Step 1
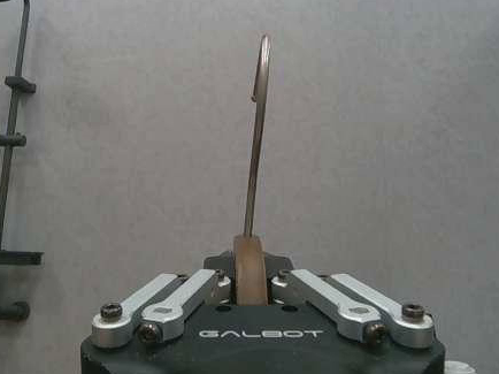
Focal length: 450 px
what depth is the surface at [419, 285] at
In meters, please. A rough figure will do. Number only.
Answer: 1.4
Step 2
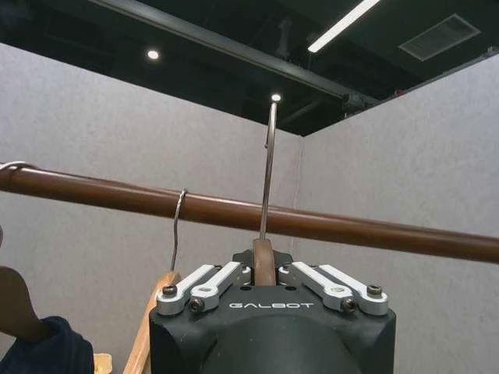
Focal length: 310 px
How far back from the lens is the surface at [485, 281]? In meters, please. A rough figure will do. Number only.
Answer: 1.0
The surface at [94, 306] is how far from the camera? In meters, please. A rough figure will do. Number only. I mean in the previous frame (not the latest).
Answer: 1.4
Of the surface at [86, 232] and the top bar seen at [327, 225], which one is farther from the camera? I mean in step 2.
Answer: surface at [86, 232]
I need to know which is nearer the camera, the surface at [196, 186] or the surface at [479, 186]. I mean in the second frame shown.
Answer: surface at [479, 186]
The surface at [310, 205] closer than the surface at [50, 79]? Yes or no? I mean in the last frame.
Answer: No.
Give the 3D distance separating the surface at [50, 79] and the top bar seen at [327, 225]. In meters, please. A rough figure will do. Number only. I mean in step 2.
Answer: 1.9
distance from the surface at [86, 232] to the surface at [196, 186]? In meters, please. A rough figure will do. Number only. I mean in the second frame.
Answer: 0.7
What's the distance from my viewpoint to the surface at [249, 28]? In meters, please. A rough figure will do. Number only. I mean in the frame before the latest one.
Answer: 1.5
